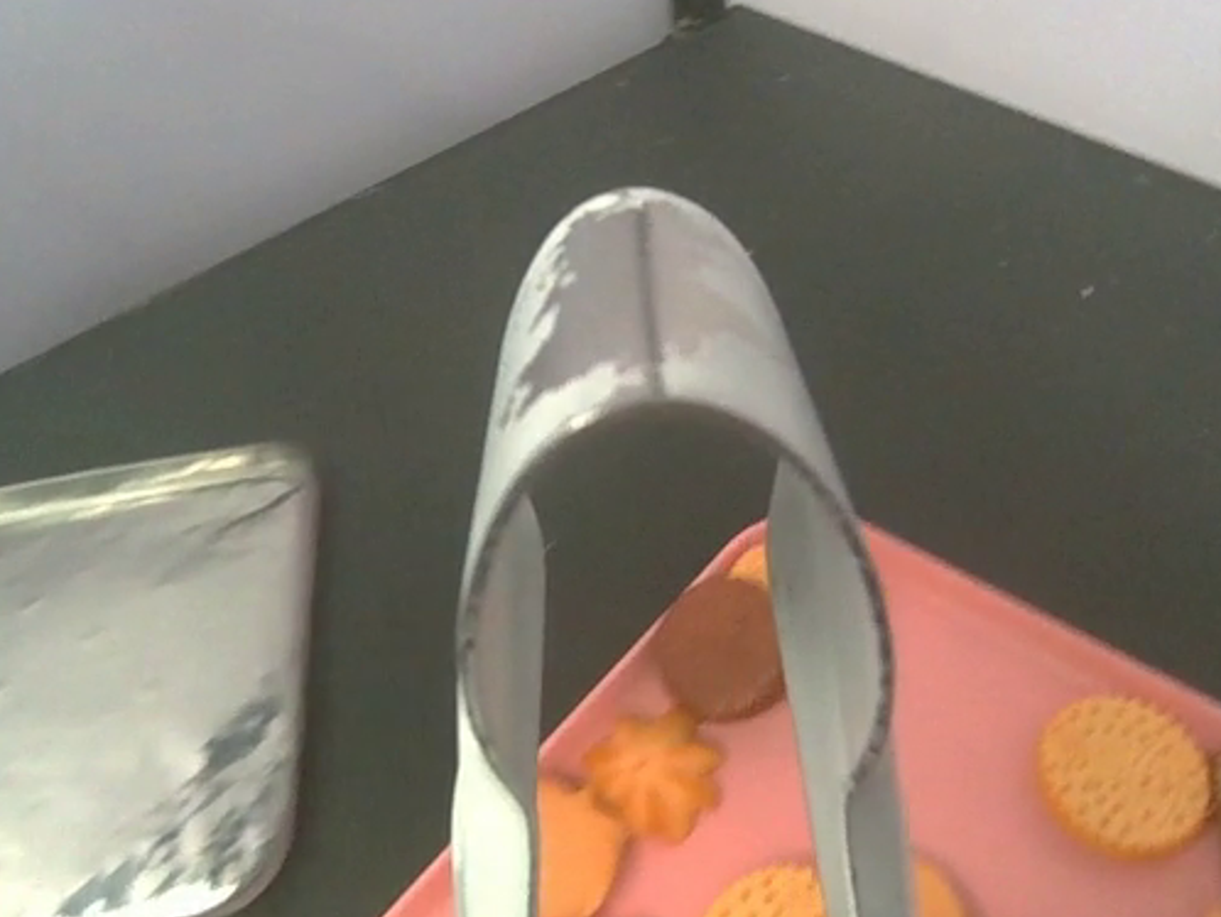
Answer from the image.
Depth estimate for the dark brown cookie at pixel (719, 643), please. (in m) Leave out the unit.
0.32

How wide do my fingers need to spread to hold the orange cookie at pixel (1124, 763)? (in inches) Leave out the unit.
2

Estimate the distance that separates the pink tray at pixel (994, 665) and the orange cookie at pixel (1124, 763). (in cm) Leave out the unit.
5

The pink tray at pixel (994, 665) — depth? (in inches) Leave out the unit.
13

